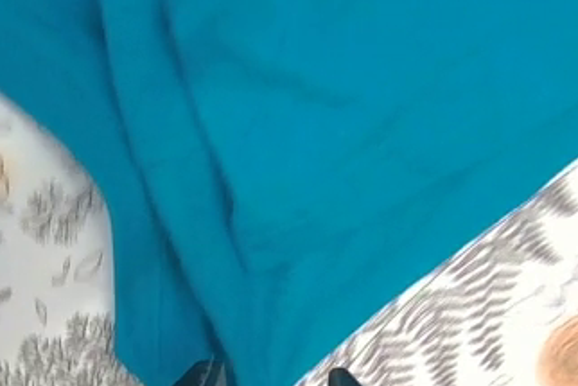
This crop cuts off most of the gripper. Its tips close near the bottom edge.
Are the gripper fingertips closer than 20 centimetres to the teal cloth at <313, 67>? yes
